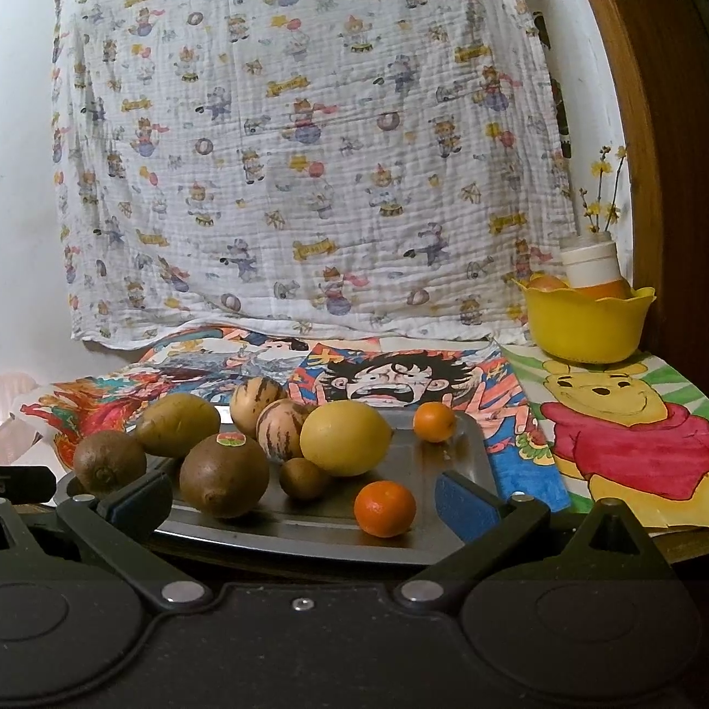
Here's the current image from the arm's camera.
How much is the width of the lemon near (346, 437)?
Something like 0.06m.

Which would the camera see as farther away: the lemon near (346, 437) or the small orange fruit near (385, 508)?
Farther: the lemon

